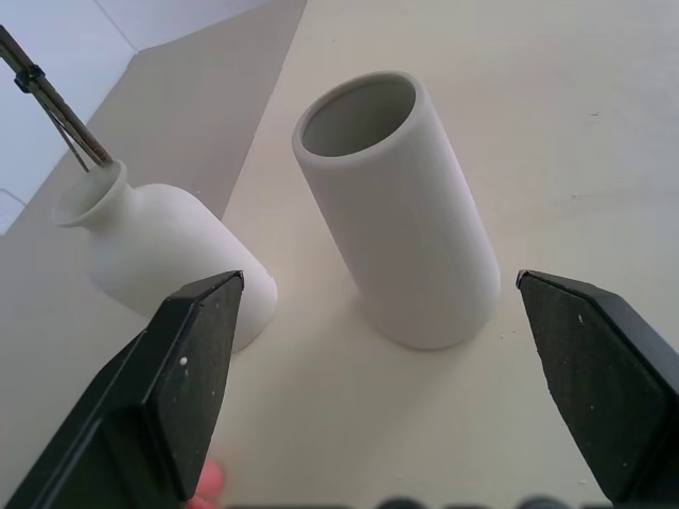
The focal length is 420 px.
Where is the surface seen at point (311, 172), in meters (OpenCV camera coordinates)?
(-0.011, -0.033, 0.163)

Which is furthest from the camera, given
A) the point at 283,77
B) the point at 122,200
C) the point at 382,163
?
the point at 283,77

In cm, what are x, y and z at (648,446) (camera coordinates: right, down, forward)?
(4.6, 2.9, 6.2)

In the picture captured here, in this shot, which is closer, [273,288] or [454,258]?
[454,258]

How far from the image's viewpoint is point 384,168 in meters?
0.15

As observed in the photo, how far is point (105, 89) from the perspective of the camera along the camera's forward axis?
777mm

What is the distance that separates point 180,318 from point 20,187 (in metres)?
0.74

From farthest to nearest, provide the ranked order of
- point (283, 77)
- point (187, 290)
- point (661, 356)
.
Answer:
point (283, 77) → point (187, 290) → point (661, 356)

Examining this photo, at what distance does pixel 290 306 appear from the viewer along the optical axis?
0.29 m

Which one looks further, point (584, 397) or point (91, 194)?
point (91, 194)

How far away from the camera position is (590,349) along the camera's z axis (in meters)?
0.07

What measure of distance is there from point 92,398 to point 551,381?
0.293ft

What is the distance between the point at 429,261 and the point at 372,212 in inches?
1.43

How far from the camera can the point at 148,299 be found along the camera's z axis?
227mm

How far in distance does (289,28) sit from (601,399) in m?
0.66

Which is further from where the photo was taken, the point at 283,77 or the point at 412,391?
the point at 283,77

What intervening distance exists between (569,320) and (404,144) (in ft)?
0.28

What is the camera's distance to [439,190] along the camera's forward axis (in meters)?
0.16

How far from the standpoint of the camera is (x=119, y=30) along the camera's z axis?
0.81m

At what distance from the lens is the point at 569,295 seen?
8.3 centimetres

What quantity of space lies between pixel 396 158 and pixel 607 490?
110 mm

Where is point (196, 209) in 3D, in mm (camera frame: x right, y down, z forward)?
(-80, -26, 233)

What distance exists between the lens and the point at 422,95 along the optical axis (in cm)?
15.2
